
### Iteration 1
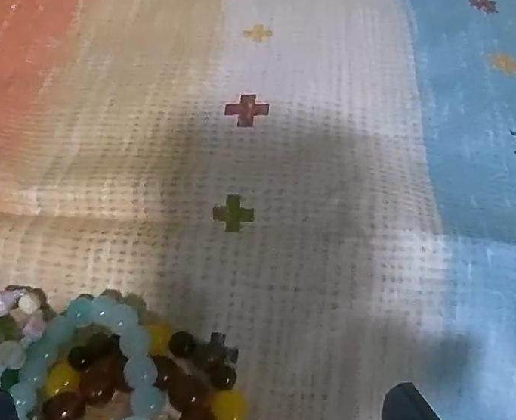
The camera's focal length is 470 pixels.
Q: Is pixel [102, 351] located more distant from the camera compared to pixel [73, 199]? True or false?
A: False.

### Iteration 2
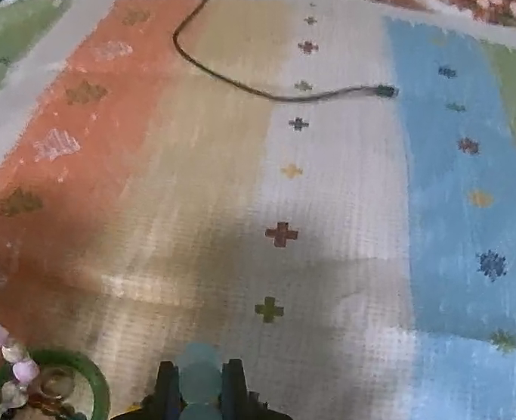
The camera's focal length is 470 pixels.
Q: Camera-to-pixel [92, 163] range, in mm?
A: 339 millimeters.
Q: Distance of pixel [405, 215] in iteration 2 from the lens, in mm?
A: 309 millimeters.
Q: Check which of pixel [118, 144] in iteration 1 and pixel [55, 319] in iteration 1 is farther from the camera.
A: Pixel [118, 144] in iteration 1.
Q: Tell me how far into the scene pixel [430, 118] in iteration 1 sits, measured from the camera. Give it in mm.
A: 213 millimeters.
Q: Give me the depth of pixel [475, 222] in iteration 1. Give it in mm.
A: 183 millimeters.
